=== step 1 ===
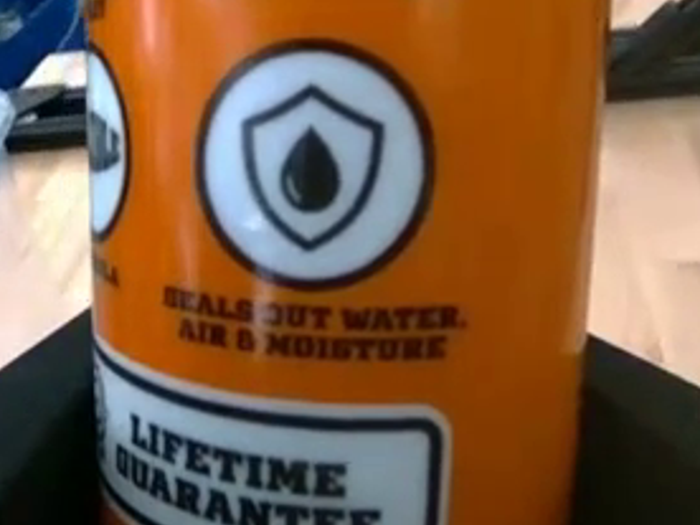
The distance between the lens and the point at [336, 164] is 6 centimetres.
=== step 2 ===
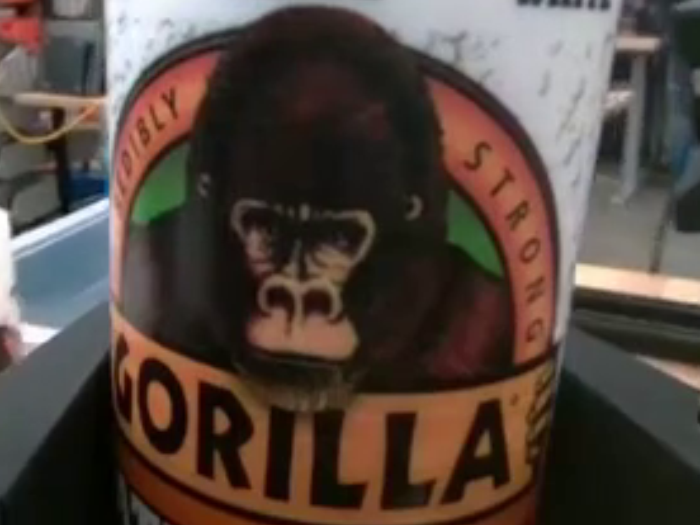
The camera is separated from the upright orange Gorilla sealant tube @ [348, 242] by 6 centimetres.
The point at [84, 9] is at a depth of 279 centimetres.
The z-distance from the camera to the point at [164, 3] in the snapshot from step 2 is 6 centimetres.
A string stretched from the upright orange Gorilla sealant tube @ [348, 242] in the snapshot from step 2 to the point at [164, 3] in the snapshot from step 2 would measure 2 centimetres.
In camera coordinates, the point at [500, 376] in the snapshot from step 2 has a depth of 7 centimetres.
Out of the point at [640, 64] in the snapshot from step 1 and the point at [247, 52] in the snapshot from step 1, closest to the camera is the point at [247, 52] in the snapshot from step 1.
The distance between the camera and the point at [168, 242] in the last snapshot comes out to 7 centimetres.
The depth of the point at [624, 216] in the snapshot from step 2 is 374 centimetres.
